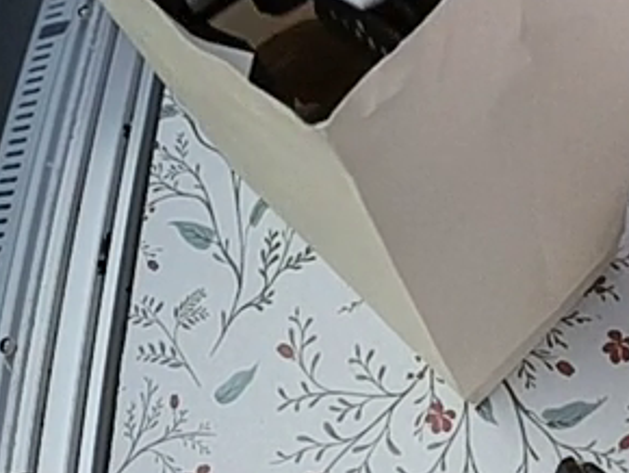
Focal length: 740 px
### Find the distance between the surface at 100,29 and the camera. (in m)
0.544

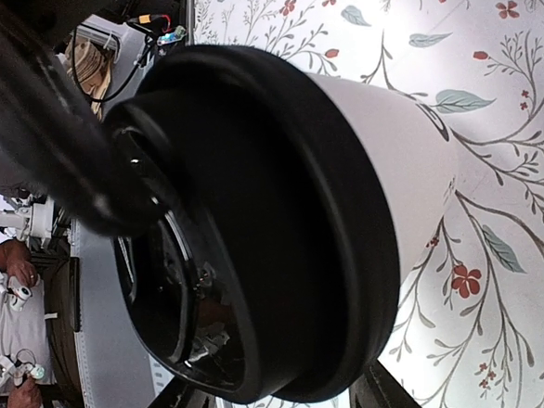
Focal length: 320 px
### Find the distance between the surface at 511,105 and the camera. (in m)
0.116

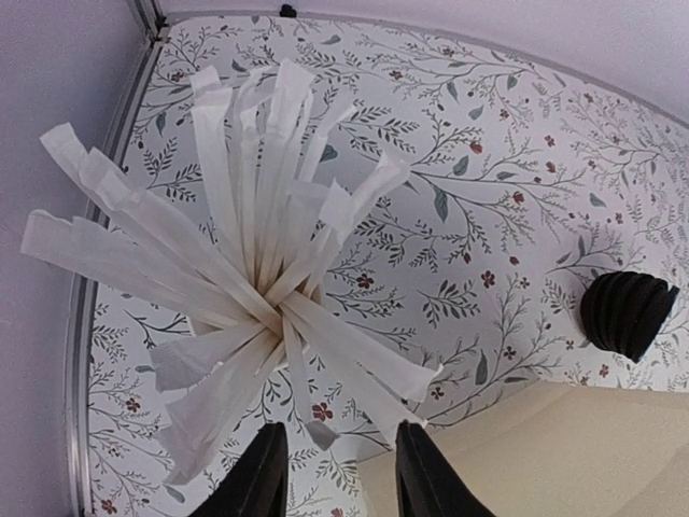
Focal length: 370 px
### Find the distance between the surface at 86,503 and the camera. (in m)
0.259

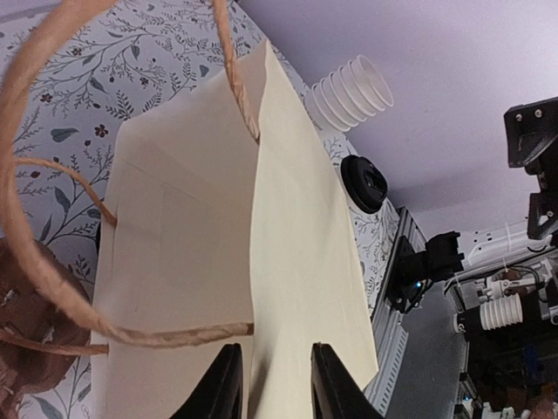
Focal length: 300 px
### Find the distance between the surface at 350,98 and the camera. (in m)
0.380

